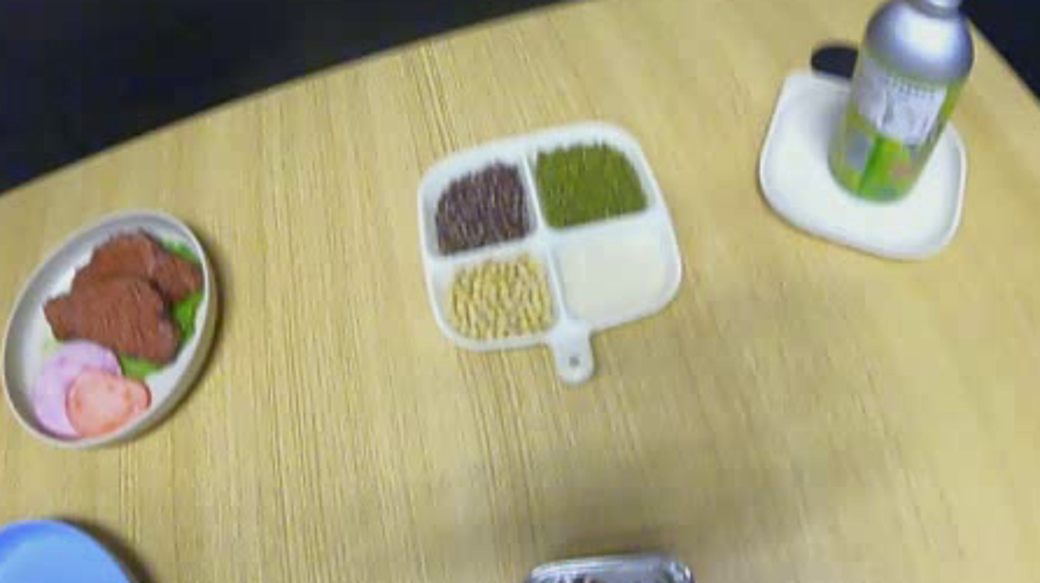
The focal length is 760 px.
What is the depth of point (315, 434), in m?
0.441
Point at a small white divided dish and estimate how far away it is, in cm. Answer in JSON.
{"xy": [598, 250], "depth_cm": 44.4}
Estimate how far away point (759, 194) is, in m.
0.438
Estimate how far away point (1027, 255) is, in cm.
36.5
